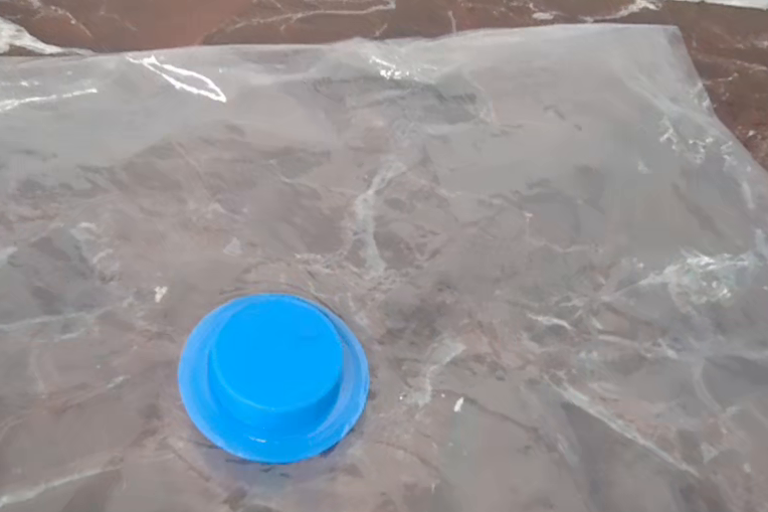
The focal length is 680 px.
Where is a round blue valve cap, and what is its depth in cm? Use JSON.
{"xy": [273, 374], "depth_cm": 18.5}
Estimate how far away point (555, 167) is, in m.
0.288
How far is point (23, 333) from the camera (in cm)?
20.2
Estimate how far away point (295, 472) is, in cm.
18.6
